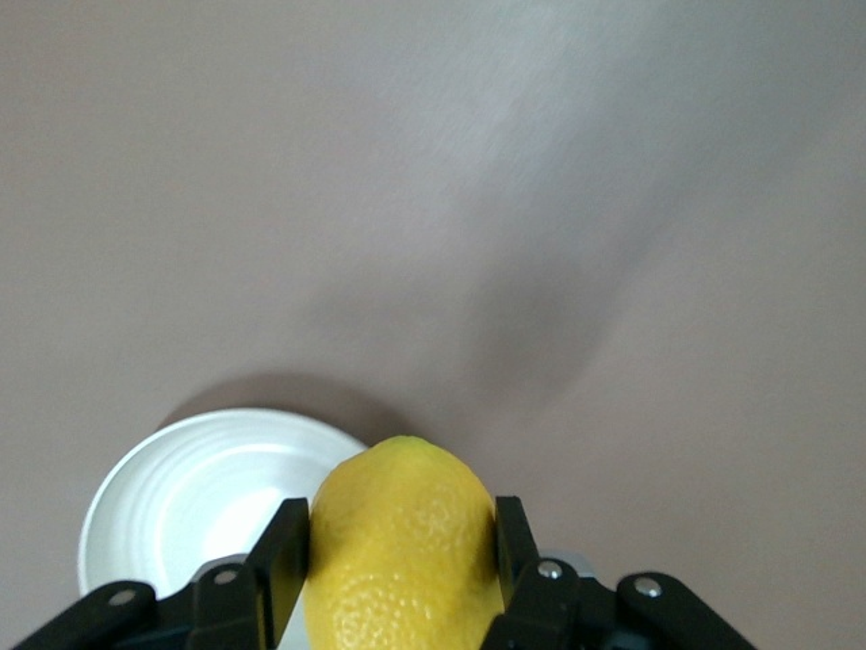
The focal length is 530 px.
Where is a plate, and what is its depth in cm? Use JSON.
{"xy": [194, 494], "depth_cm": 30.0}
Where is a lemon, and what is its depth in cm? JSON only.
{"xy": [401, 576], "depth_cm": 13.6}
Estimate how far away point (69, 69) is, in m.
0.270
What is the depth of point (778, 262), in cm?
27.4
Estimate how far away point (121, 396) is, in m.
0.299
